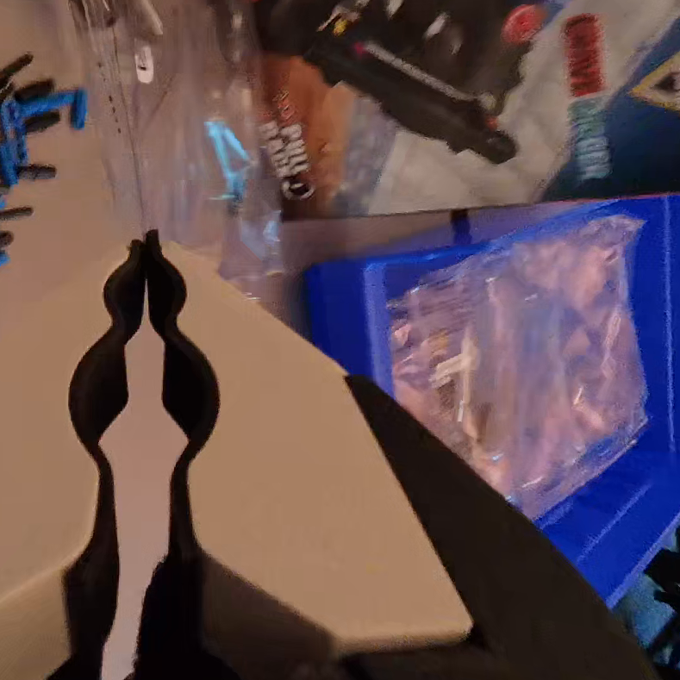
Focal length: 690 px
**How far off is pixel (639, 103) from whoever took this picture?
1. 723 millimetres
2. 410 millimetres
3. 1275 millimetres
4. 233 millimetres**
4

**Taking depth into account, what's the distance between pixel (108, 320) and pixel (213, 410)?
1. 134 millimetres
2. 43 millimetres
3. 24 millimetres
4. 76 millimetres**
3

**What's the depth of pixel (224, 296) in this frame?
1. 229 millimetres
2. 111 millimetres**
2

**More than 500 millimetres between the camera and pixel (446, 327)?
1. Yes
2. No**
2

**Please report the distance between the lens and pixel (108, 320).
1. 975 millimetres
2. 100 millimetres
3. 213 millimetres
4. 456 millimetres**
2

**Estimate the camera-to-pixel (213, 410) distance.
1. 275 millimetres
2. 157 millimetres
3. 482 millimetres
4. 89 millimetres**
4

